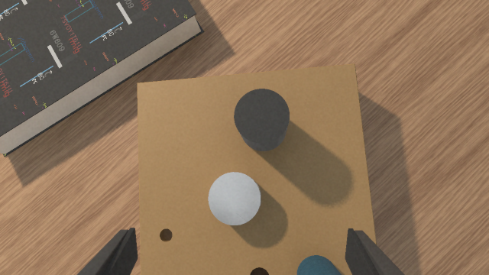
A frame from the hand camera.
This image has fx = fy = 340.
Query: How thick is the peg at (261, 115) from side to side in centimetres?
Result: 3
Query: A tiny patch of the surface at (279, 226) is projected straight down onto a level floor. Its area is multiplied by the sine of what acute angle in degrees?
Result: 90
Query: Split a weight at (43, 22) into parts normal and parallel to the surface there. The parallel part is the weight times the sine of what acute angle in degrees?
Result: 0
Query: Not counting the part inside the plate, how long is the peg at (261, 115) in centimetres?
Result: 4
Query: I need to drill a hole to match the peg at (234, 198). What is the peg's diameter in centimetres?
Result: 3
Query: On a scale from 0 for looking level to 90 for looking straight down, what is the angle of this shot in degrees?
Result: 80
